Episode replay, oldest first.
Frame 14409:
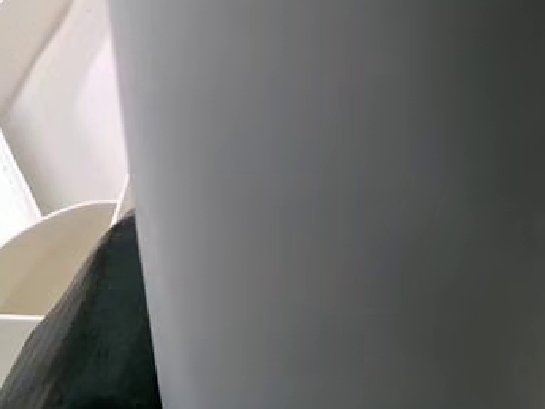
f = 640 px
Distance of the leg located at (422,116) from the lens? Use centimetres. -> 4.6
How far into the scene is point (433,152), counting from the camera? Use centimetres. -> 4.8
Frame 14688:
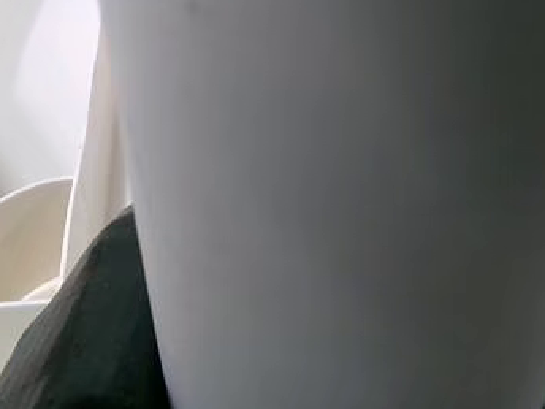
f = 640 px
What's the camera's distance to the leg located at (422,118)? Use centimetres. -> 4.4
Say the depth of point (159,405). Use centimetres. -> 6.0
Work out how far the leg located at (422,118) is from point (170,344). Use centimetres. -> 3.0
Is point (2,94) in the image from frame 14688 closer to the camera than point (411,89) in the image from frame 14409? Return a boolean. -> false
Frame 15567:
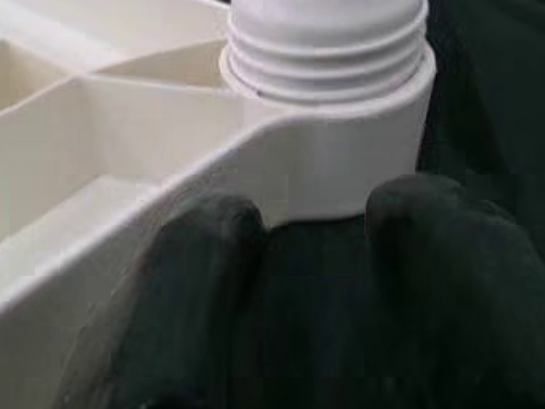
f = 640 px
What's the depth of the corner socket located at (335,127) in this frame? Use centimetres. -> 14.1
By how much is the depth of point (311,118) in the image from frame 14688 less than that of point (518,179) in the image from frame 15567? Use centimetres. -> 13.4
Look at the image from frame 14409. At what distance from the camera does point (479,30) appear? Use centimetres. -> 4.3
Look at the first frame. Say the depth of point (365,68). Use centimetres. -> 4.5
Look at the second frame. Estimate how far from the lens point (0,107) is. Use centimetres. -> 27.1
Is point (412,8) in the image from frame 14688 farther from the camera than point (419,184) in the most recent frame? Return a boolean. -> false
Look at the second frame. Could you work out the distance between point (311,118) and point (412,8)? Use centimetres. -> 1.1
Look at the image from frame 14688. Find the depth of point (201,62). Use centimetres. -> 4.8
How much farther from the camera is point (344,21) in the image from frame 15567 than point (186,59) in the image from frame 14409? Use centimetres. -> 8.0
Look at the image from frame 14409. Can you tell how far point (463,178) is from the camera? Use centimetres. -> 4.9
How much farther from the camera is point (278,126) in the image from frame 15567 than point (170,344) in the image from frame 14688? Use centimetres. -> 7.9
